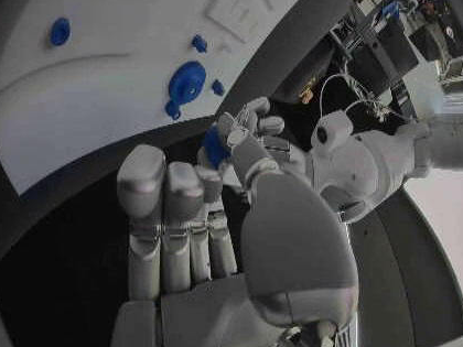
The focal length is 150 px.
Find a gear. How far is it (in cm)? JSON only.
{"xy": [186, 80], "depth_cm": 17.5}
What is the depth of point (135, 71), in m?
0.116
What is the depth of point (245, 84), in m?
0.359
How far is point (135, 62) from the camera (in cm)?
10.8
